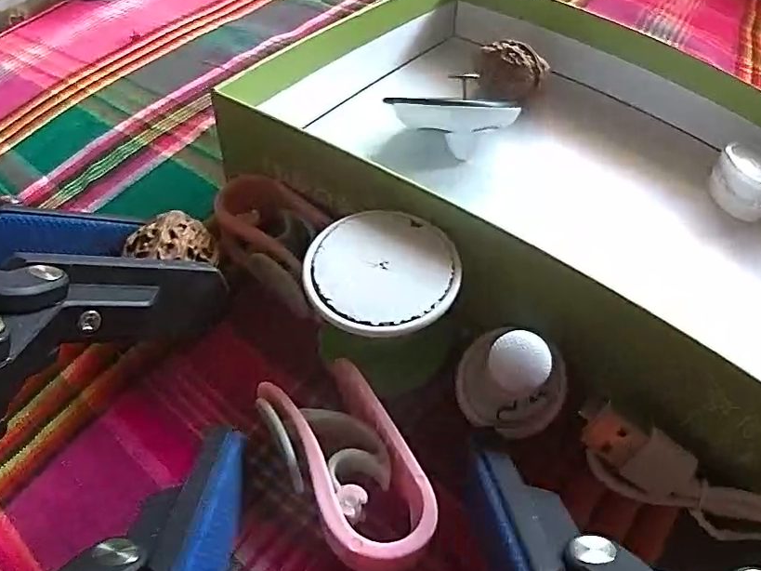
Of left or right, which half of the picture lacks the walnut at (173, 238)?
right
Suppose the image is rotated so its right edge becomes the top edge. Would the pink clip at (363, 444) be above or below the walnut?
above
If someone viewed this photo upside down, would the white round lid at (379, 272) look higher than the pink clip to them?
no
